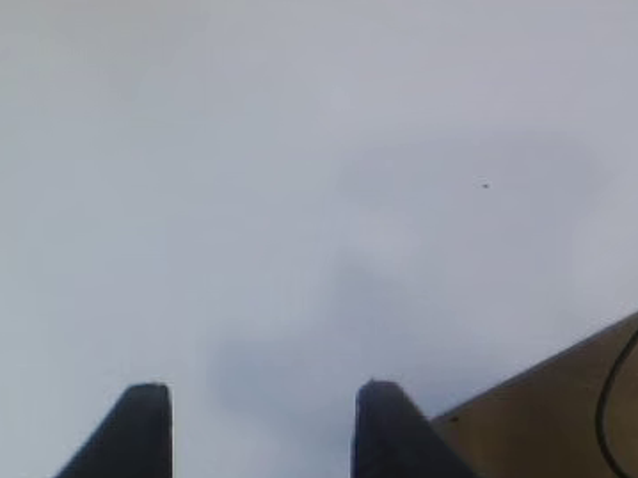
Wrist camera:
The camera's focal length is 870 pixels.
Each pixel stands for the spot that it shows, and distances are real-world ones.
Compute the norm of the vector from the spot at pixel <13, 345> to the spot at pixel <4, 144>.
3.4 inches
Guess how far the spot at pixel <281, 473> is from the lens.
12.2 inches
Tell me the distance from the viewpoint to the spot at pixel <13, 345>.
12.6 inches
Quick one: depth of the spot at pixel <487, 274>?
13.5 inches
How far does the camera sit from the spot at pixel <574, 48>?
15.3 inches
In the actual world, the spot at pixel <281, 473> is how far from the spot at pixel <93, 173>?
5.5 inches
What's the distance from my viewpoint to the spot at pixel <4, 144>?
13.8 inches
